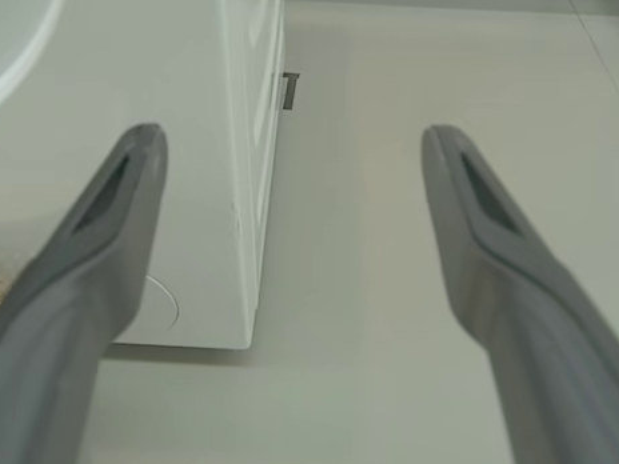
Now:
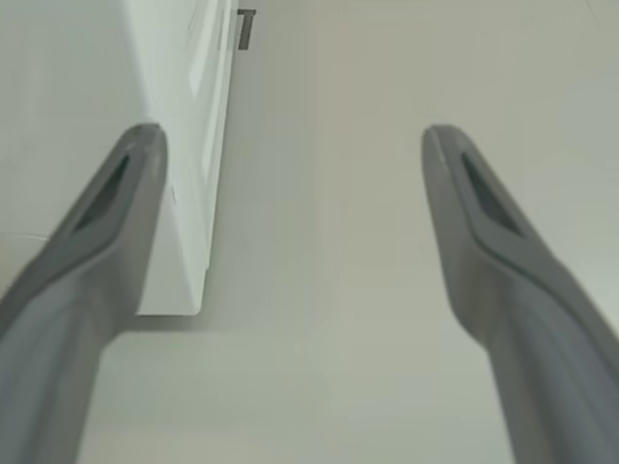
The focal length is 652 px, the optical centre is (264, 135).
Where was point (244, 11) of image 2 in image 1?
[289, 74]
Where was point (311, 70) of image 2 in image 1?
[351, 129]
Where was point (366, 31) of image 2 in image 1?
[402, 96]
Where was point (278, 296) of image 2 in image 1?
[321, 337]
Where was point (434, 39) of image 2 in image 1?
[466, 106]
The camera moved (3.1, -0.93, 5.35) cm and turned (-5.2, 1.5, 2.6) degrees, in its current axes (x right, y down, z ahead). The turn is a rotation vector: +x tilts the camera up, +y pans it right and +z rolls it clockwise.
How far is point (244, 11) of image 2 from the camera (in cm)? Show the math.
Match in image 1: (289, 74)
Lens distortion: small
Corrected for the turn = (289, 74) rotated by (5.2, -1.5, -2.6) degrees = (268, 13)
Disparity in x = 268 - 244 = 24 px
Pixels from centre = 268 - 264 = 4 px
Depth = (focal length · move right - pixels from centre · move ahead) / disparity = (652 · 3.1 - 4 · 5.35) / 24 = (2021.2 - 21.4) / 24 = 1999.8 / 24 = 83.3 cm
